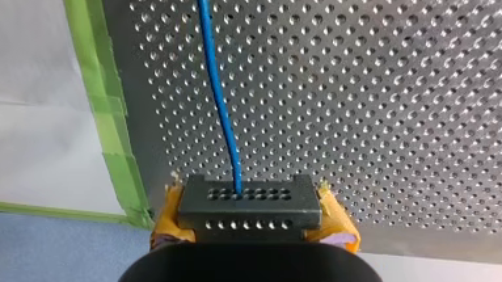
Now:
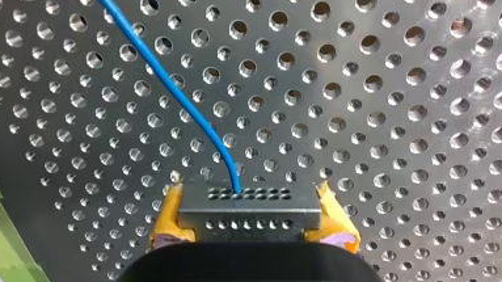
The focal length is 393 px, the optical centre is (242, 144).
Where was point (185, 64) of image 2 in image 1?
[260, 68]
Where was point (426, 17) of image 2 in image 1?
[384, 72]
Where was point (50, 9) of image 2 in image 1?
[196, 27]
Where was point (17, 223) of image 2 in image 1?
[131, 131]
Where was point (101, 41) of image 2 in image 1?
[219, 48]
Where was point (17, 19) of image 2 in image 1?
[176, 27]
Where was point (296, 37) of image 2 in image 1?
[321, 67]
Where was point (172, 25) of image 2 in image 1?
[260, 48]
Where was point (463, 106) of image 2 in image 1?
[393, 114]
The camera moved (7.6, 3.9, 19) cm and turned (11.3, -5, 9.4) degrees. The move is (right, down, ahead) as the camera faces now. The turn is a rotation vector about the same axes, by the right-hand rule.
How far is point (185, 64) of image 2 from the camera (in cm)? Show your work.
Match in image 1: (260, 68)
Lens distortion: small
Without the rotation = (260, 68) rotated by (-11.3, 5, -9.4) degrees = (288, 141)
Shift in x = 288 - 185 = 103 px
Pixels from centre = 288 - 242 = 46 px
Depth = (focal length * move right - pixels from centre * move ahead) / shift = (393 * 7.6 - 46 * 19) / 103 = (2986.8 - 874) / 103 = 2112.8 / 103 = 20.5 cm
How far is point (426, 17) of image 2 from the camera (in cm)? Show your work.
Match in image 1: (384, 72)
Lens distortion: small
Without the rotation = (384, 72) rotated by (-11.3, 5, -9.4) degrees = (413, 124)
Shift in y = 124 - 17 = 107 px
Pixels from centre = 124 - 144 = -20 px
Depth = (focal length * move down - pixels from centre * move ahead) / shift = (393 * 3.9 - (-20) * 19) / 107 = (1532.7 - (-380)) / 107 = 1912.7 / 107 = 17.9 cm
